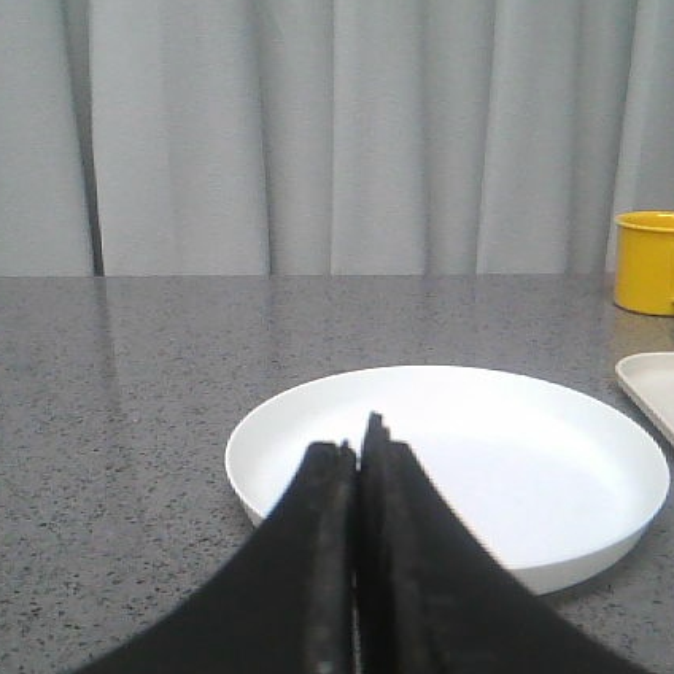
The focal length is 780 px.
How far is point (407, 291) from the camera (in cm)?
67.4
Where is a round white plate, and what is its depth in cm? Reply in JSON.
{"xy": [557, 482], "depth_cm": 34.6}
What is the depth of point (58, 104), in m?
0.67
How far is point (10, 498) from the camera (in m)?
0.34
